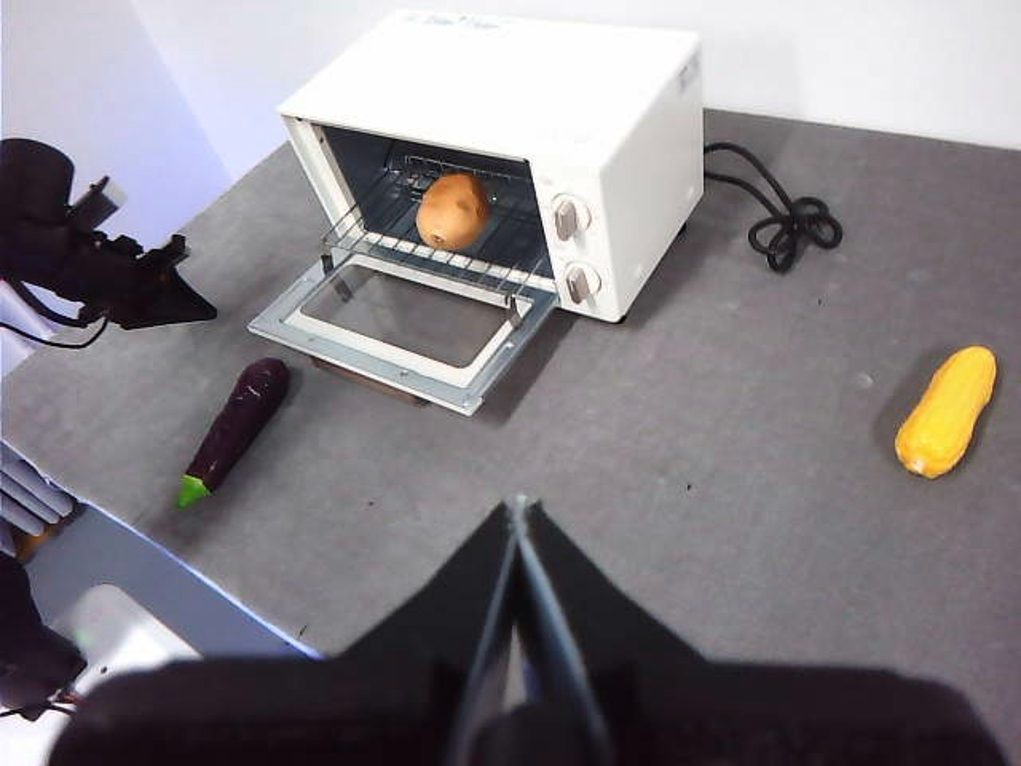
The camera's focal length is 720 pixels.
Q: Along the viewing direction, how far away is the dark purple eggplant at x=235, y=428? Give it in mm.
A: 689 millimeters.
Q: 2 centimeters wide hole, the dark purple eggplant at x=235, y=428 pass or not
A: No.
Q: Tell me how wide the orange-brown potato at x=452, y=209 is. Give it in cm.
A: 6.4 centimeters.
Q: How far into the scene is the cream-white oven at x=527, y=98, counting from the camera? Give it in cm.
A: 63.0 centimeters.
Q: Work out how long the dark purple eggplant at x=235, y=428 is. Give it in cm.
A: 16.0 centimeters.
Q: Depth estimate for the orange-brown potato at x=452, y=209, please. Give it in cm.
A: 66.7 centimeters.
